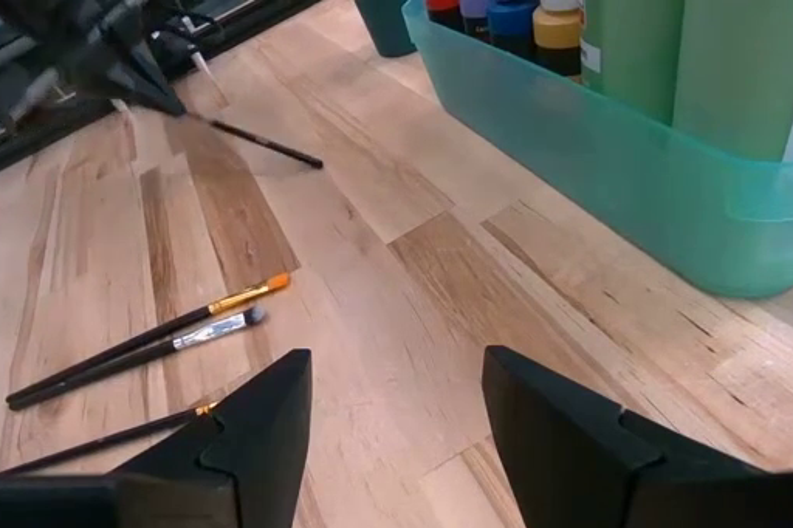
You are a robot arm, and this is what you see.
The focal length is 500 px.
Compared with the fingertips, the green tray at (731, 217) sits off to the side by 10 centimetres to the right.
Compared with the fingertips, the long dark handle at (147, 338) sits off to the side by 13 centimetres to the left.
Compared with the fingertips, the silver ferrule at (226, 325) sits off to the side by 8 centimetres to the left.
